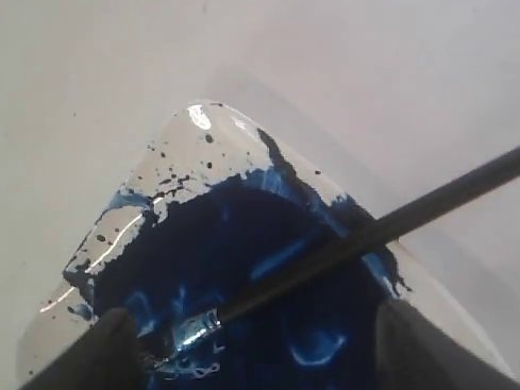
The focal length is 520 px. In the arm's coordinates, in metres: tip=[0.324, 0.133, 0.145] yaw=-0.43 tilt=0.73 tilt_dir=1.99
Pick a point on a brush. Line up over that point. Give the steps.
Brush: pixel (406, 217)
Going straight down, the gripper lands at: (415, 309)
Error right in the picture ≈ -0.003 m
Error up in the picture ≈ 0.042 m
Picture right, in the arm's axes = (cos(yaw), sin(yaw)) = (cos(-0.43), sin(-0.43)) = (0.909, -0.417)
Picture up, in the arm's axes = (-sin(yaw), cos(yaw)) = (0.417, 0.909)
Move = error right × picture right + error up × picture up = -0.003 × (0.909, -0.417) + 0.042 × (0.417, 0.909) = (0.015, 0.039) m
New position = tip + move = (0.324, 0.133) + (0.015, 0.039) = (0.339, 0.172) m
Distance to move = √(0.015² + 0.039²) = 0.042 m
Lined up before moving (within 0.02 m)? 0.042 ≥ 0.02, so no
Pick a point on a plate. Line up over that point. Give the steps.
Plate: pixel (115, 239)
Going straight down, the gripper lands at: (415, 309)
Error right in the picture ≈ -0.184 m
Error up in the picture ≈ 0.031 m
Picture right, in the arm's axes = (cos(yaw), sin(yaw)) = (cos(-0.43), sin(-0.43)) = (0.909, -0.417)
Picture up, in the arm's axes = (-sin(yaw), cos(yaw)) = (0.417, 0.909)
Move = error right × picture right + error up × picture up = -0.184 × (0.909, -0.417) + 0.031 × (0.417, 0.909) = (-0.154, 0.105) m
New position = tip + move = (0.324, 0.133) + (-0.154, 0.105) = (0.170, 0.238) m
Distance to move = √((-0.154)² + 0.105²) = 0.186 m
Lined up before moving (within 0.02 m)? 0.186 ≥ 0.02, so no
